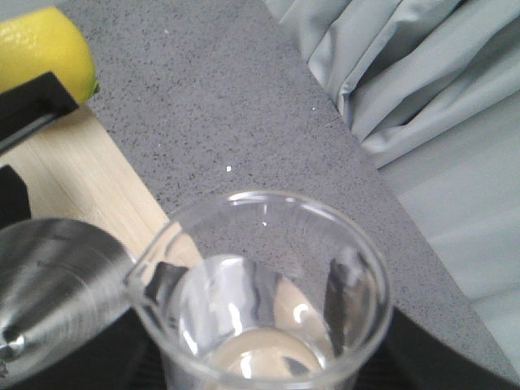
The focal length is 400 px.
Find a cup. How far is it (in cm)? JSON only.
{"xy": [261, 290], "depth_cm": 9.9}
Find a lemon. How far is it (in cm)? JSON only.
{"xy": [42, 42], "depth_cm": 19.9}
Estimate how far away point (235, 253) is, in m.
0.099
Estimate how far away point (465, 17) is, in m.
0.398
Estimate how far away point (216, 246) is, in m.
0.097
